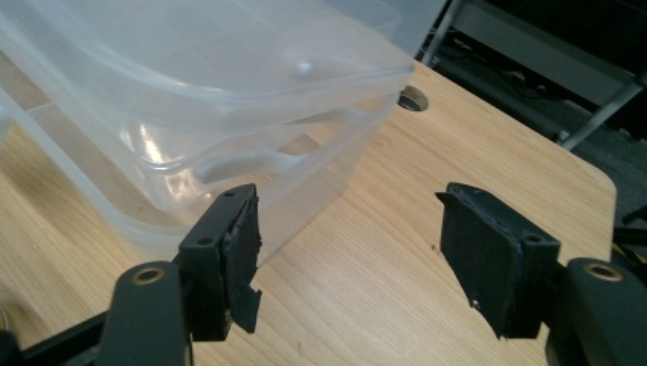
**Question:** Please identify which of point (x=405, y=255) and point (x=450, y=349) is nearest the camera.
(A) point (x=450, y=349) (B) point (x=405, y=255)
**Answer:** (A) point (x=450, y=349)

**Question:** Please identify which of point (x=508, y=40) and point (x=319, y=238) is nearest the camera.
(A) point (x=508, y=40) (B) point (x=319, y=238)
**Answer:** (B) point (x=319, y=238)

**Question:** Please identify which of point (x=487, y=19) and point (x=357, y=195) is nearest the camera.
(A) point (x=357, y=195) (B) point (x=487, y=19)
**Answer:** (A) point (x=357, y=195)

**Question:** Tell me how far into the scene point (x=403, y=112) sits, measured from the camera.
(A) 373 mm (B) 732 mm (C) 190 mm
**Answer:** (A) 373 mm

